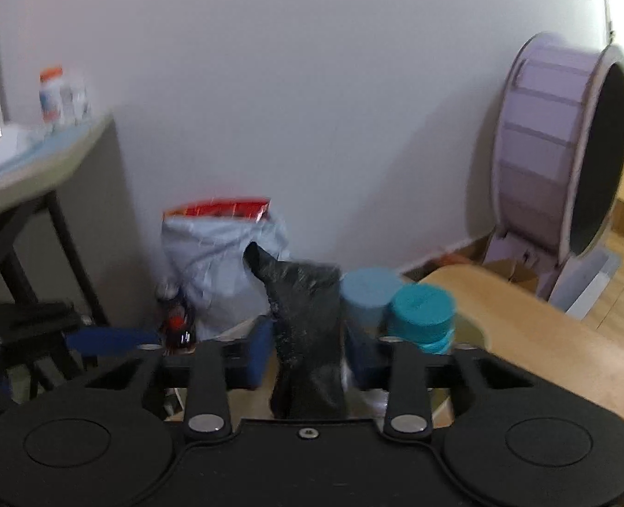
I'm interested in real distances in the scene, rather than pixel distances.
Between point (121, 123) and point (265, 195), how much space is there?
35.1 cm

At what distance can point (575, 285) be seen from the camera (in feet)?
3.347

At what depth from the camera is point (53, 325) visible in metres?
0.160

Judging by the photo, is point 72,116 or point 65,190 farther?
point 65,190

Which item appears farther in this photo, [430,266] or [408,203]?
[430,266]

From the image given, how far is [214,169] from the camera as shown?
2.238ft

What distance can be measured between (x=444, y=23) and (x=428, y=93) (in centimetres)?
21.9

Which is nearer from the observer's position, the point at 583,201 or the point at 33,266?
the point at 33,266

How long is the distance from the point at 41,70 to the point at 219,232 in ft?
1.590

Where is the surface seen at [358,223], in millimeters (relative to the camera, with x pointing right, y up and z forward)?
(125, 80, 926)

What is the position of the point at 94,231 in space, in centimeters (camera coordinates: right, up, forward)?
(-45.0, 4.3, 61.4)

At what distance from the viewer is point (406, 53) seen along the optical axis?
29.42 inches

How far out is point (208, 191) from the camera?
69.8 cm

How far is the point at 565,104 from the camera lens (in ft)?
2.161

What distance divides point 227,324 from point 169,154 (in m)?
0.359

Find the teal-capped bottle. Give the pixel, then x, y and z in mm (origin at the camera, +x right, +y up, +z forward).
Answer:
(421,312), at (70, -38, 214)

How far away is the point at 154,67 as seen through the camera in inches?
20.78

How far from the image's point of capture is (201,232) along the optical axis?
2.053 ft
